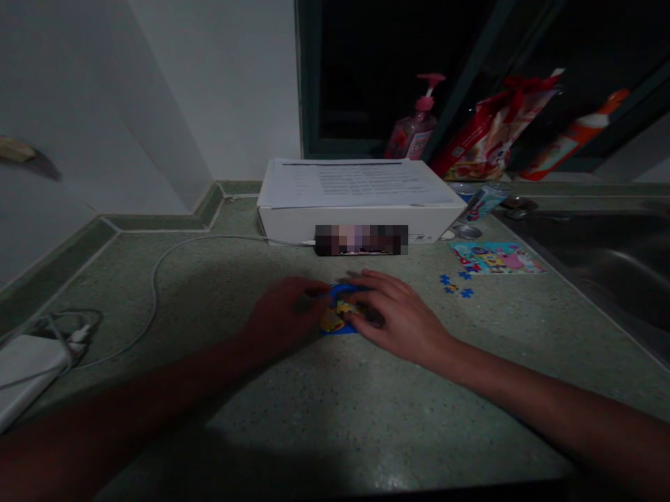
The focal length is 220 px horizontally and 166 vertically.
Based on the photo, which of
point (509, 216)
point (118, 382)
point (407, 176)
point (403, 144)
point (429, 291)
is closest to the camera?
point (118, 382)

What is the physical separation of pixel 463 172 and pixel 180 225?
26.27 inches

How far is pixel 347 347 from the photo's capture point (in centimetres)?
29.2

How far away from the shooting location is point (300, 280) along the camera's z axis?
0.943ft

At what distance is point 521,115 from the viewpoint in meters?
0.44

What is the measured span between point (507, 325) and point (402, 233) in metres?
0.24

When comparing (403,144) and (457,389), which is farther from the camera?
(403,144)

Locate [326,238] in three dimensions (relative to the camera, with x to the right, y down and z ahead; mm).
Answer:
(-16, -31, 389)

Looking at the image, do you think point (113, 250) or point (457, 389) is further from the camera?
point (113, 250)

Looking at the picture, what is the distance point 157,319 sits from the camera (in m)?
0.30

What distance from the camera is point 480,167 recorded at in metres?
0.53

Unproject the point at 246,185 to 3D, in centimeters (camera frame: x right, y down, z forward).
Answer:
(-22.6, -22.2, 53.9)

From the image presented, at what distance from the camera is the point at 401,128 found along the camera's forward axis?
48.0 cm

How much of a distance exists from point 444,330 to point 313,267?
0.752 ft

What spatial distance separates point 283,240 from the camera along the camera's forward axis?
0.39m

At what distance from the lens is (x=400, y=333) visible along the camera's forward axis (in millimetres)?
247

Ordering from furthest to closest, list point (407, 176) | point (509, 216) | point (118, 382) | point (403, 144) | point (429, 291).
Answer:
1. point (509, 216)
2. point (403, 144)
3. point (407, 176)
4. point (429, 291)
5. point (118, 382)

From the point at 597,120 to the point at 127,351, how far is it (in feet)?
3.33

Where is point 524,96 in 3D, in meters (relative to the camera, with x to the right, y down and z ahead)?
(0.365, -0.395, 0.434)

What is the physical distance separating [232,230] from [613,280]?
3.506 ft

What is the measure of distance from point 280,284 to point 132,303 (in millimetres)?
252

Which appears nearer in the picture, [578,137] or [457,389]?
[457,389]

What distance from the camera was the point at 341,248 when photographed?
41.0 centimetres
